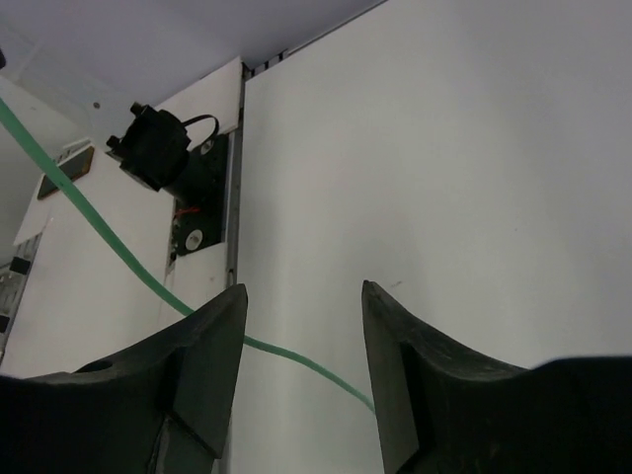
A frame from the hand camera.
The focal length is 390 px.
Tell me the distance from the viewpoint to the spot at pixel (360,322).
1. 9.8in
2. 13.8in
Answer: 2. 13.8in
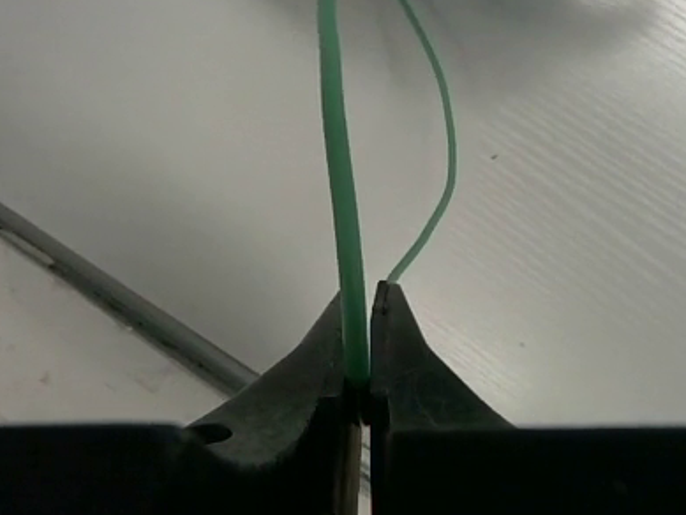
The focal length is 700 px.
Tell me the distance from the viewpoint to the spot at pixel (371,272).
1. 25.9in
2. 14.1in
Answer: 2. 14.1in
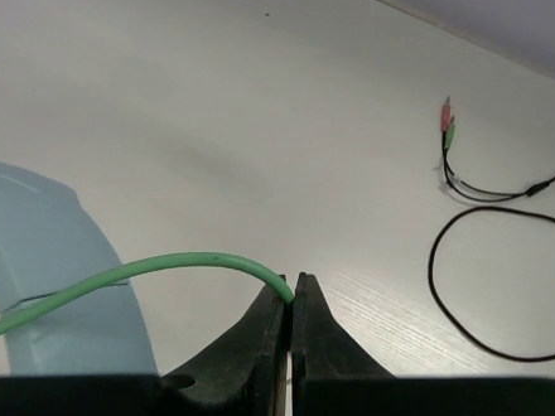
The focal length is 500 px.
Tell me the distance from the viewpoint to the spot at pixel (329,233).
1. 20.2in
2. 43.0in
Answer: 1. 20.2in
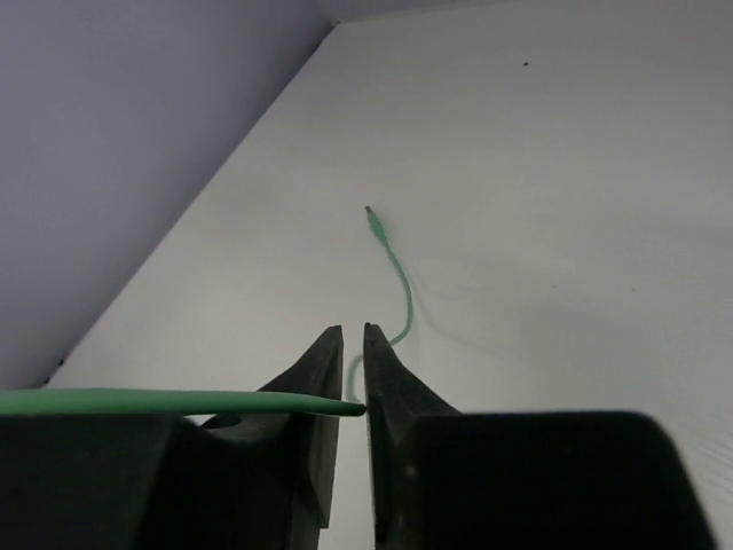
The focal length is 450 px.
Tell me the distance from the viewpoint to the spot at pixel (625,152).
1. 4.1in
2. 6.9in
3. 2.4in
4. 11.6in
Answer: 4. 11.6in
